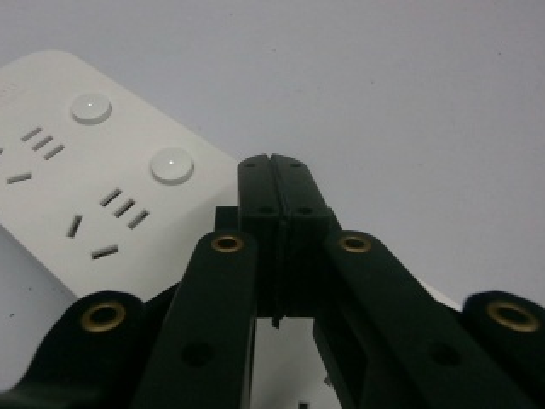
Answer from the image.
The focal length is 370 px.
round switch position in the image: (172, 166)
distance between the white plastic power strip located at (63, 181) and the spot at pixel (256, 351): 0.082 m
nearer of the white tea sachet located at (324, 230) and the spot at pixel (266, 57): No white tea sachet in view
